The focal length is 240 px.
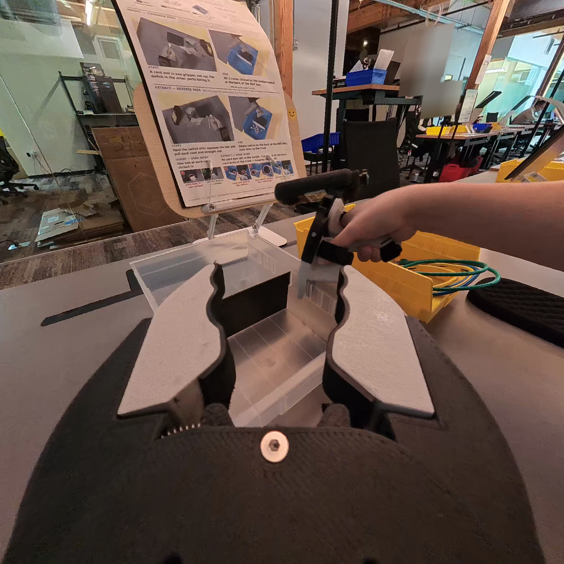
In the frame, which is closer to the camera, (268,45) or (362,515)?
(362,515)

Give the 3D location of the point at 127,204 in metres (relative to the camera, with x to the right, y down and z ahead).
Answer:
(-1.570, -0.790, 2.397)

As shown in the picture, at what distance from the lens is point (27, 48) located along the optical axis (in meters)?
4.13

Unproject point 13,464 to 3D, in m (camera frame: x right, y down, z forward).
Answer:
(-0.269, 0.183, 0.237)

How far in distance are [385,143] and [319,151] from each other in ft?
4.49

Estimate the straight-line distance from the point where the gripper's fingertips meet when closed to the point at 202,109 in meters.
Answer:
0.46

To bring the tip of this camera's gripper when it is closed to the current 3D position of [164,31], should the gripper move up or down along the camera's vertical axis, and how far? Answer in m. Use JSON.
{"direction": "up", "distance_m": 0.426}

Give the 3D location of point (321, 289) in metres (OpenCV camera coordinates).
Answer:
(0.058, 0.011, 0.346)

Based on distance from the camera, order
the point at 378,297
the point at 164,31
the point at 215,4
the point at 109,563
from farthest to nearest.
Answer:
1. the point at 215,4
2. the point at 164,31
3. the point at 378,297
4. the point at 109,563

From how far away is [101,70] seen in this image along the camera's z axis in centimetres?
471.6

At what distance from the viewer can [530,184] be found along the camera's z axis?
21.8cm

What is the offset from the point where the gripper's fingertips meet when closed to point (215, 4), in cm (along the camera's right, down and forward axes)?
(-13.6, -56.2, 34.4)

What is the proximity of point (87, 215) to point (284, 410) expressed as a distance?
322.5cm

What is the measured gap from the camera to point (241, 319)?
1.213 feet

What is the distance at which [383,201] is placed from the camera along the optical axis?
0.27m

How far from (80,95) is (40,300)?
6729 millimetres

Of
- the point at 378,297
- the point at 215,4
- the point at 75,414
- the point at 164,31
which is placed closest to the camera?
the point at 75,414

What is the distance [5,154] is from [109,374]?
6.28 m

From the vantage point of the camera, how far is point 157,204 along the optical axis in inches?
100.30

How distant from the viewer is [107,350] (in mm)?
354

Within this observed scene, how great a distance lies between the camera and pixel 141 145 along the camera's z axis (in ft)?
7.36

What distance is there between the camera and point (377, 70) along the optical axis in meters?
2.00

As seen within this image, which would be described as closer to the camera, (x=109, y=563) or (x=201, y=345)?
(x=109, y=563)

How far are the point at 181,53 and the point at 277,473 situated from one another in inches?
23.97

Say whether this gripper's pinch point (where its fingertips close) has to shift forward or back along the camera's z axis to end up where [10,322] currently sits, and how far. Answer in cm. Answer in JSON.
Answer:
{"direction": "forward", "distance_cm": 26.0}

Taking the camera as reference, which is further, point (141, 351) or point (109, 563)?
point (141, 351)

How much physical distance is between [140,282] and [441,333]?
0.47 meters
